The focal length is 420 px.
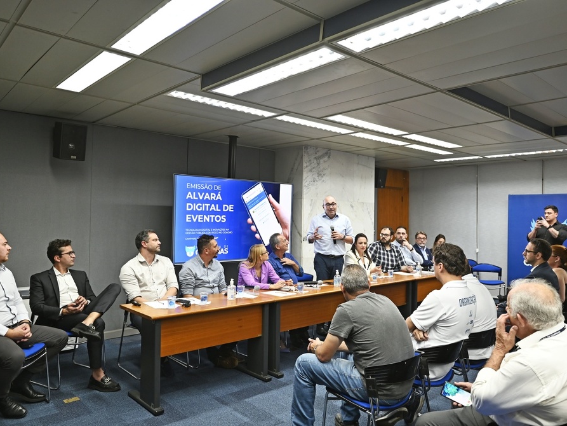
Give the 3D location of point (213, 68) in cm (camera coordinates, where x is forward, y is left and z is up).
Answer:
(341, 57, 116)

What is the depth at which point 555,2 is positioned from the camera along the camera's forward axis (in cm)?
213

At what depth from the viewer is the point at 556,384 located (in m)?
1.66

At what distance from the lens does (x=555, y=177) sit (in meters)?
8.19

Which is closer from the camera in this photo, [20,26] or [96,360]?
[20,26]

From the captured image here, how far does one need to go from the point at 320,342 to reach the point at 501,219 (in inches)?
298

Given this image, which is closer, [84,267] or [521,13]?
[521,13]

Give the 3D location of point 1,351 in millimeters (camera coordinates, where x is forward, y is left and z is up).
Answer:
(3124, 2072, -1020)

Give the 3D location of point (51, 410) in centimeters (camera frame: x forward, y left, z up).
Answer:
(334, 183, -155)

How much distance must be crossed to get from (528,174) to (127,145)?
7.64m

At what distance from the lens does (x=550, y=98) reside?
4.33 metres

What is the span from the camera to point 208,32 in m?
2.70

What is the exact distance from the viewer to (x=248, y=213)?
653 cm

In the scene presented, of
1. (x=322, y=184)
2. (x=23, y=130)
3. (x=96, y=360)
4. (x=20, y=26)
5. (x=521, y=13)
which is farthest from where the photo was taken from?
(x=322, y=184)

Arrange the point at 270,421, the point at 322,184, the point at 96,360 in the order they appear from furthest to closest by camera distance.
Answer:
the point at 322,184, the point at 96,360, the point at 270,421

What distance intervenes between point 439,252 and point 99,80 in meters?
3.18

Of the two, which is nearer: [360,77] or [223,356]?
[360,77]

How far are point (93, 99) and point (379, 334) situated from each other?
3620 mm

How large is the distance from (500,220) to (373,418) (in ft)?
25.5

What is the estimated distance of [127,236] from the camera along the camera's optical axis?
19.1 ft

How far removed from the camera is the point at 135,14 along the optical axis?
246cm

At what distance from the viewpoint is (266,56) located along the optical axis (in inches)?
118

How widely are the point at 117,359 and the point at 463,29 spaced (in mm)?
4433
